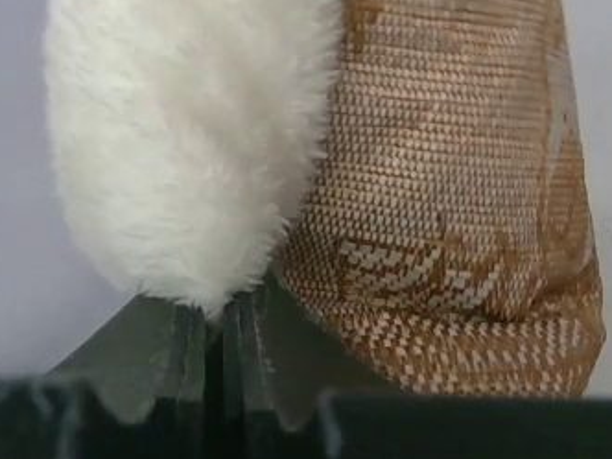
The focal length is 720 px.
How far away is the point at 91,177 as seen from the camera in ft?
0.34

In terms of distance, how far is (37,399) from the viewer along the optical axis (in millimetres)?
34

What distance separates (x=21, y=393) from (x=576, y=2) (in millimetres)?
687

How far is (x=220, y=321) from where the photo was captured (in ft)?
0.35

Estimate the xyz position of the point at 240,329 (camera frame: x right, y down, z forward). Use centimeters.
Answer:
(-0.9, 1.3, 9.7)

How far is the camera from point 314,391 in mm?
76

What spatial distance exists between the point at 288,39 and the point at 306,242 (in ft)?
0.12

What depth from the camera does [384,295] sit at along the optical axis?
0.13 metres

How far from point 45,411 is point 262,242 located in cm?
7.5

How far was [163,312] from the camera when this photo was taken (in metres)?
0.10

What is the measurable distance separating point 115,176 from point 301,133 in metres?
0.03

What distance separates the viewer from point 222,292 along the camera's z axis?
105mm

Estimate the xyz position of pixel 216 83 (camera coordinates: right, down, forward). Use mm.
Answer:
(-13, -21, 104)

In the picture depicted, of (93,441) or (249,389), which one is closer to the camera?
(93,441)

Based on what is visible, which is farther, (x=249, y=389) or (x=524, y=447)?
(x=249, y=389)

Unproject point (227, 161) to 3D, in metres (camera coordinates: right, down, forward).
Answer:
(-0.011, -0.010, 0.104)

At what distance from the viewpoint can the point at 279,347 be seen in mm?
90

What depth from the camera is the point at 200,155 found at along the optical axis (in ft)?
0.34

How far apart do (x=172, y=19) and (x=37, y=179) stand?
510 millimetres

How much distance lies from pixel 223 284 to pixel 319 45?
1.58 inches

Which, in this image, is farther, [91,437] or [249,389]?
[249,389]
